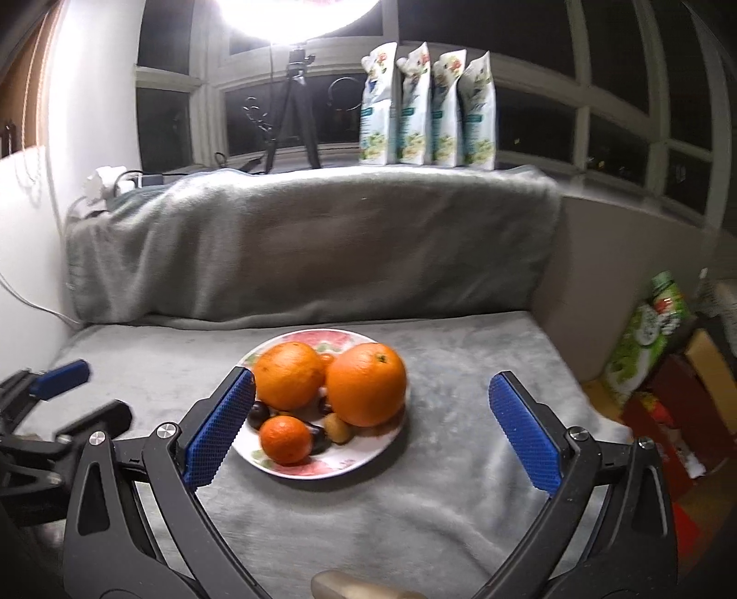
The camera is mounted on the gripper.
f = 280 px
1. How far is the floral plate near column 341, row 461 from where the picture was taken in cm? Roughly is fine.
19
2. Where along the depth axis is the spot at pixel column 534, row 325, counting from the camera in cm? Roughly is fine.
35
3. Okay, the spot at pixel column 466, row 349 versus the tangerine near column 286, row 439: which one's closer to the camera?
tangerine near column 286, row 439
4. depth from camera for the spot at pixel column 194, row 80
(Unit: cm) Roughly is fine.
66
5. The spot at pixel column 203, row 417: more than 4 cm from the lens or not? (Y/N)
Y
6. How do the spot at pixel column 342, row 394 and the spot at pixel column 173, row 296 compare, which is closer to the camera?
spot at pixel column 342, row 394
